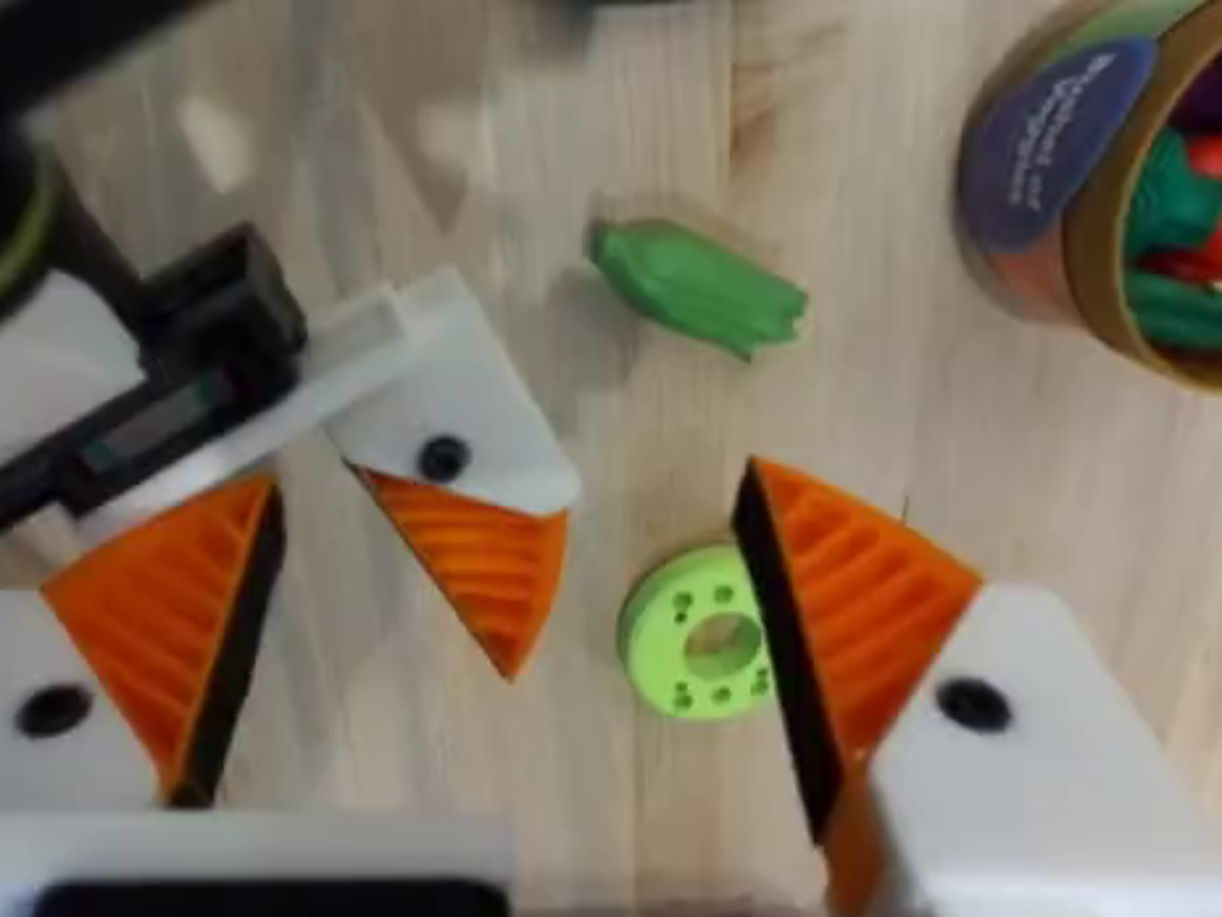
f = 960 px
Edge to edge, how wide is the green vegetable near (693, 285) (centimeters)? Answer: 3.6 cm
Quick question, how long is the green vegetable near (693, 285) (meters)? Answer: 0.090 m
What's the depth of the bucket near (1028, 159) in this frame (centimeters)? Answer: 34.2 cm
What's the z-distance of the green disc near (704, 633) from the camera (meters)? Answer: 0.463 m
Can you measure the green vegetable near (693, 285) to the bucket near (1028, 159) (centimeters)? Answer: 12.5 cm
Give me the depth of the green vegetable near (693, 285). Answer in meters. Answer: 0.357 m
